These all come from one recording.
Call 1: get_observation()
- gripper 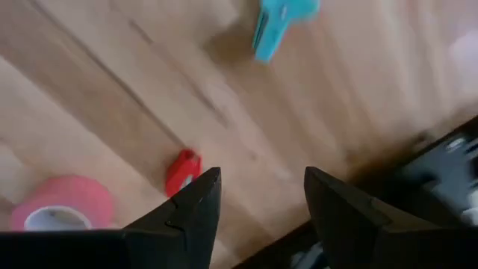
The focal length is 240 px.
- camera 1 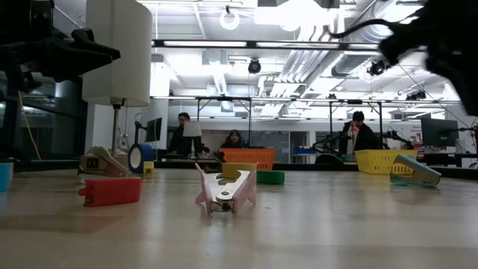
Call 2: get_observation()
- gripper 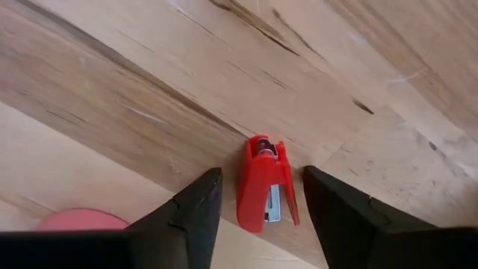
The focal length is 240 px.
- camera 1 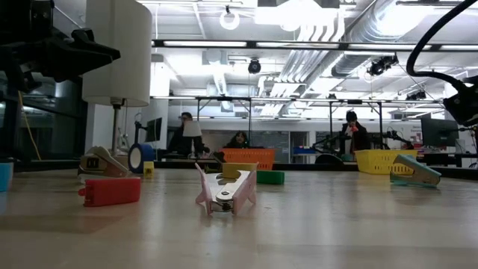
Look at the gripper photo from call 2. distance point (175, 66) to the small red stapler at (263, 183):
2 inches
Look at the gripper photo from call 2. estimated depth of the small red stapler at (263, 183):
4 inches
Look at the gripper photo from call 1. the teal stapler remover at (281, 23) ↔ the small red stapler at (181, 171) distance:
5 inches
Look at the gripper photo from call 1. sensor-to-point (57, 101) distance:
6 inches
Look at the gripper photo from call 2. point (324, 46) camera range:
3 inches
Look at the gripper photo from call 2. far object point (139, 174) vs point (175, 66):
point (139, 174)
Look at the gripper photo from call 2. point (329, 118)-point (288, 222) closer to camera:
point (329, 118)
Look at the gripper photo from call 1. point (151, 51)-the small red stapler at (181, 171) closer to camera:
point (151, 51)
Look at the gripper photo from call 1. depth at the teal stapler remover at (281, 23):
5 inches
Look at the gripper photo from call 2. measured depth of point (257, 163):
4 inches
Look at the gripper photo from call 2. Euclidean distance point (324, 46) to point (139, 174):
4 inches
